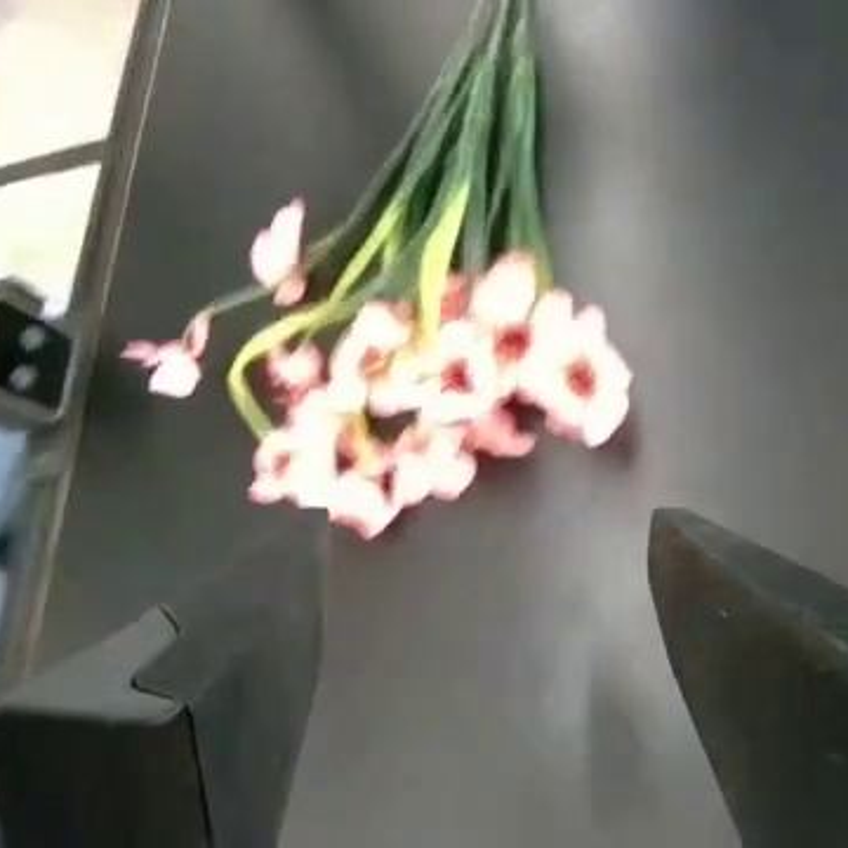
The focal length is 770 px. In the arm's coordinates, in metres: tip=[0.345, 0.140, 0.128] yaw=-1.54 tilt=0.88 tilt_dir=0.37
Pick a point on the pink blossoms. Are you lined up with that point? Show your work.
Pink blossoms: pixel (441, 387)
Spot straight below the gripper: (641, 667)
Error right in the image ≈ -0.044 m
Error up in the image ≈ 0.078 m
Image right, in the arm's axes = (cos(yaw), sin(yaw)) = (cos(-1.54), sin(-1.54)) = (0.031, -1.000)
Image up, in the arm's axes = (-sin(yaw), cos(yaw)) = (1.000, 0.031)
Move = error right · image right + error up · image up = -0.044 · (0.031, -1.000) + 0.078 · (1.000, 0.031) = (0.077, 0.046) m
Target = tip + move = (0.345, 0.140) + (0.077, 0.046) = (0.422, 0.186) m
Distance to move = √(0.077² + 0.046²) = 0.090 m
Lined up (within 0.02 m)? 0.090 ≥ 0.02, so no
